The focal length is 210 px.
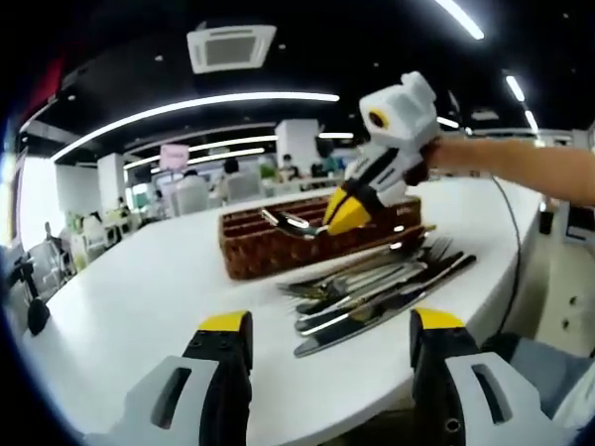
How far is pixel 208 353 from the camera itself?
70 mm

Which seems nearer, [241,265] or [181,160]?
[241,265]

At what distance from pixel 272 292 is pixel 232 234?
0.445ft

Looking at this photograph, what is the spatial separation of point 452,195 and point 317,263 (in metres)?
0.614

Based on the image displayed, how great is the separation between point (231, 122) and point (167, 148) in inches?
89.43

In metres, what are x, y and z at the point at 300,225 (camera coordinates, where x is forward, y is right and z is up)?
(0.209, 0.003, -0.002)

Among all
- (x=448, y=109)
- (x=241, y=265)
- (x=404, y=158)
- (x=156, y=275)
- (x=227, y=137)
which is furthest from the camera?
(x=227, y=137)

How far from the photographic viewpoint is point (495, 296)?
115 mm

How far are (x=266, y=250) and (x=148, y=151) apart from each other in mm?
5732

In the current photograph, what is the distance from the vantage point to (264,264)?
0.245 m

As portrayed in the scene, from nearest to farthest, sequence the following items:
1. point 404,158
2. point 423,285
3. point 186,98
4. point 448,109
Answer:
point 423,285
point 404,158
point 186,98
point 448,109

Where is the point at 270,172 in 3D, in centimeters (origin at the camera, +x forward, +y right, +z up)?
(345.3, -46.6, 83.5)

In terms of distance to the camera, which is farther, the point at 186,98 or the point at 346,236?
the point at 186,98

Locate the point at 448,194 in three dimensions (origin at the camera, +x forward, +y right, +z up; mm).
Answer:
(606, 535, 104)

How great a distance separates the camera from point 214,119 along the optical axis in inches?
161.80

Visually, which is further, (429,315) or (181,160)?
(181,160)

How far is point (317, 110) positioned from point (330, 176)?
1.758 meters

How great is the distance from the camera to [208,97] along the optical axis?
2.932m

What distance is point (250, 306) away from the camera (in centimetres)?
18.2

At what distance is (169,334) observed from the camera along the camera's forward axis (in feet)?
0.465

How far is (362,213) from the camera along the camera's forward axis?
21.0 centimetres

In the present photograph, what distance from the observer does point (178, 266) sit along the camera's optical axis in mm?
309

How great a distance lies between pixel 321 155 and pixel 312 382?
4.126 meters
